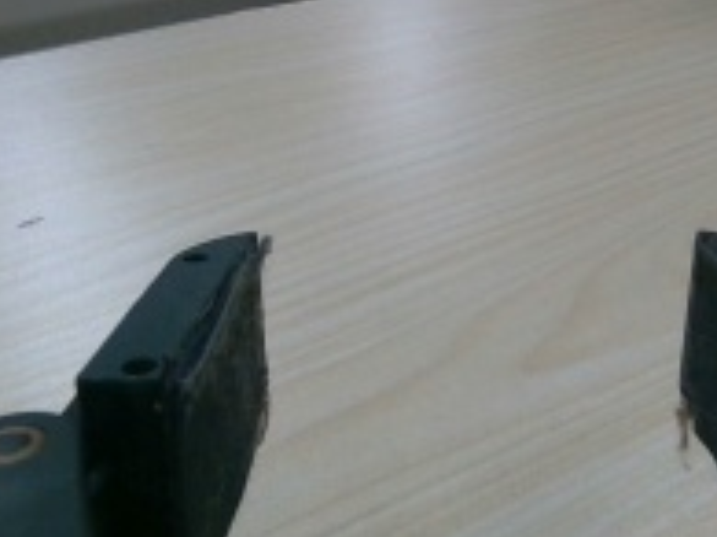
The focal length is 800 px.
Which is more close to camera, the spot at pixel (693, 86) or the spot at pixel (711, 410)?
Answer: spot at pixel (711, 410)
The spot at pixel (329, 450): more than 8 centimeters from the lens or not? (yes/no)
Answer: yes
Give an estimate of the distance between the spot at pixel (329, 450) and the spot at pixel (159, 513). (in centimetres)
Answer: 10.6
